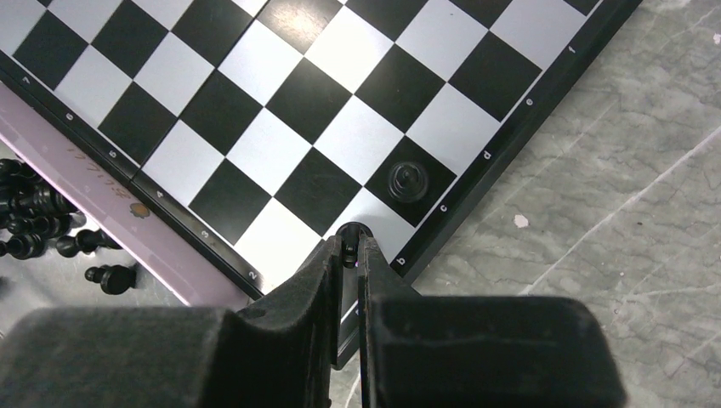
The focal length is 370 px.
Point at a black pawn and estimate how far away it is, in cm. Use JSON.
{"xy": [116, 276], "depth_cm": 19.1}
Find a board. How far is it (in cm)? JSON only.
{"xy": [248, 105], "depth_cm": 18.3}
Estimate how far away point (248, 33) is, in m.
0.184
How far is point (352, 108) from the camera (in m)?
0.178
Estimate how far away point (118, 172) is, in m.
0.188
